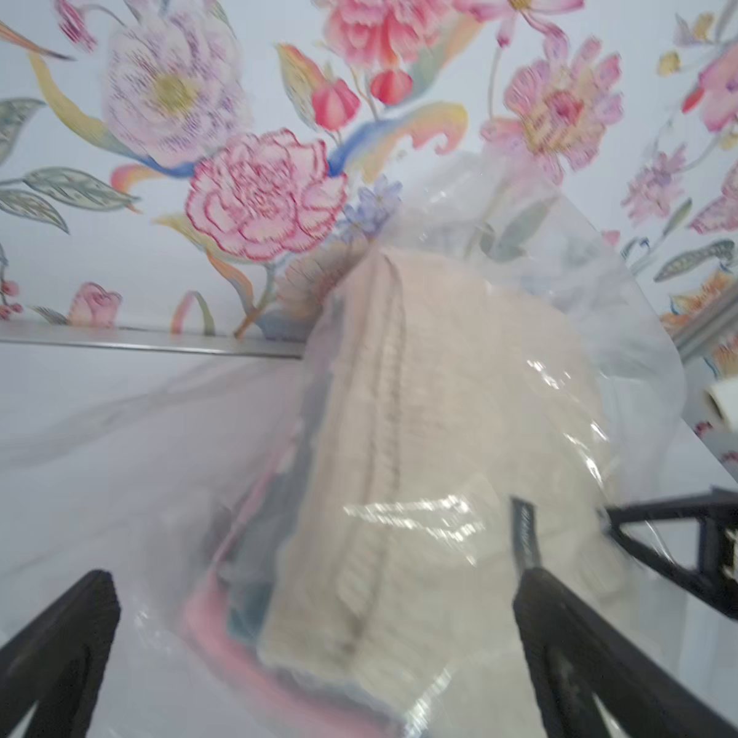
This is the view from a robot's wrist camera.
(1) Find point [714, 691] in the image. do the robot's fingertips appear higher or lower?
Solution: higher
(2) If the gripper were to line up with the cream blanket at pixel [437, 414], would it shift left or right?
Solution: right
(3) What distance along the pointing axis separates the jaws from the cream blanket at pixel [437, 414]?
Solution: 0.144 m
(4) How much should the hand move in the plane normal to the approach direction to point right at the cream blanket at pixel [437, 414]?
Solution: 0.070 m right / 0.051 m down
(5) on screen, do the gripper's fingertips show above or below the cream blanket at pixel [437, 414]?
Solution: below
